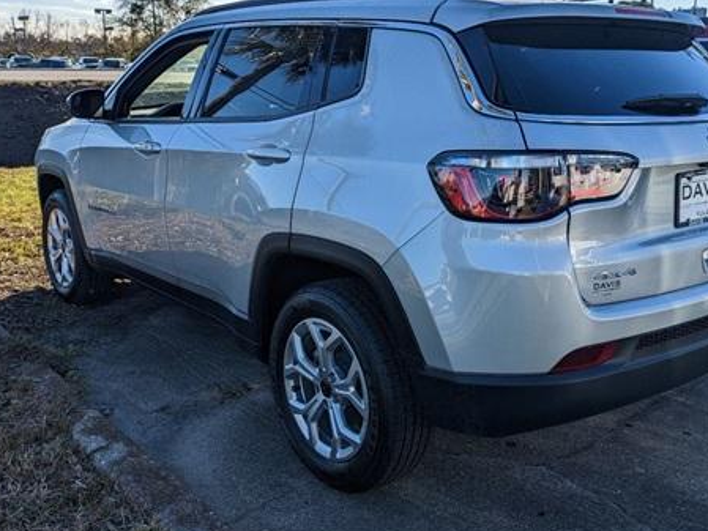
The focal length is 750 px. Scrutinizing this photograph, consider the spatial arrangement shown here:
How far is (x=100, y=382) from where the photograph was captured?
3.97 m

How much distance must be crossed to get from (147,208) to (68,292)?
152 cm

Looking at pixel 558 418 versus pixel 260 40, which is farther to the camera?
pixel 260 40

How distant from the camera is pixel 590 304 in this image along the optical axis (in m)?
2.29

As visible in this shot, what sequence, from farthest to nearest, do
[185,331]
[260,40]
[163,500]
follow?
[185,331], [260,40], [163,500]

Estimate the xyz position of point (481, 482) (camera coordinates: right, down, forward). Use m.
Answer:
(0.51, 0.86, 3.00)

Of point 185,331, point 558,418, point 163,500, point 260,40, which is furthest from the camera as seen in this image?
point 185,331

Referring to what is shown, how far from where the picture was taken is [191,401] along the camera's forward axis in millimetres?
3737

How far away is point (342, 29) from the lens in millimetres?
2860

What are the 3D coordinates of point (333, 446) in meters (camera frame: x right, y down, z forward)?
(-0.08, 0.70, 2.91)

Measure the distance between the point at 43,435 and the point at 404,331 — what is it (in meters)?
1.76

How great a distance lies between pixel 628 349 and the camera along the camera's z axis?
241 cm

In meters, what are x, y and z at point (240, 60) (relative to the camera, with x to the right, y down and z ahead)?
(-0.52, -0.94, 3.45)

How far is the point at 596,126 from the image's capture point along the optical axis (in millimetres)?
2319

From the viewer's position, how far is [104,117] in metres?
4.39

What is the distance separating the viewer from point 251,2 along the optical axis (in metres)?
3.55

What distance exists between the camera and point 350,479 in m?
2.82

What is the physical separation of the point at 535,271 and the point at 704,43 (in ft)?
11.1

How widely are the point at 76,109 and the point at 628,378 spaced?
138 inches

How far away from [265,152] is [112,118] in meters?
1.73

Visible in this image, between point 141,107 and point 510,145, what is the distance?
2.77m

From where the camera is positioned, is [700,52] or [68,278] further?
[68,278]

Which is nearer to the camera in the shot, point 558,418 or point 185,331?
point 558,418
